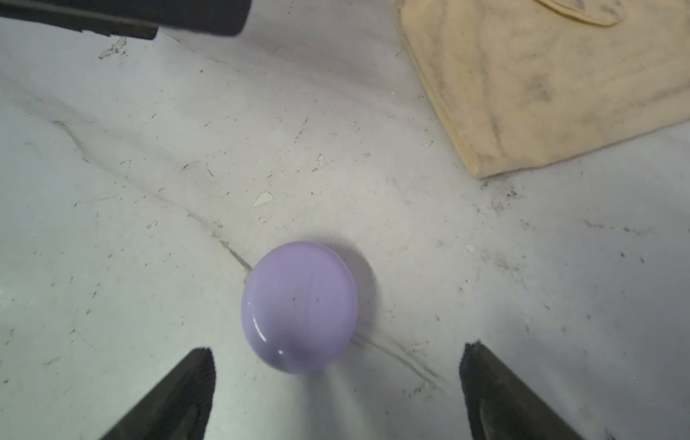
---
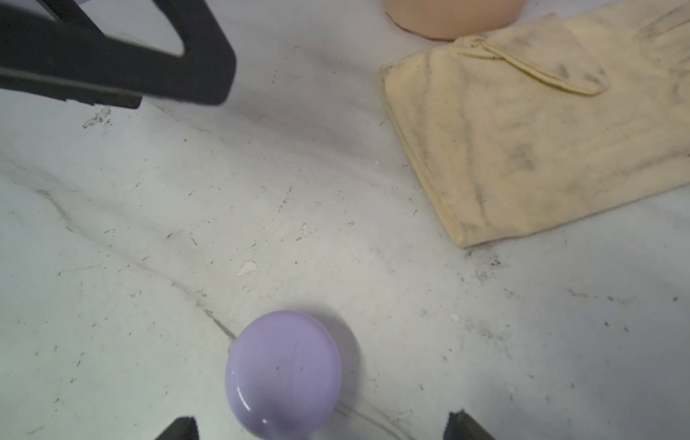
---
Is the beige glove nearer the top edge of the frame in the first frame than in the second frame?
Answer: yes
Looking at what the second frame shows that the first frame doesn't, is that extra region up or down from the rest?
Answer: up
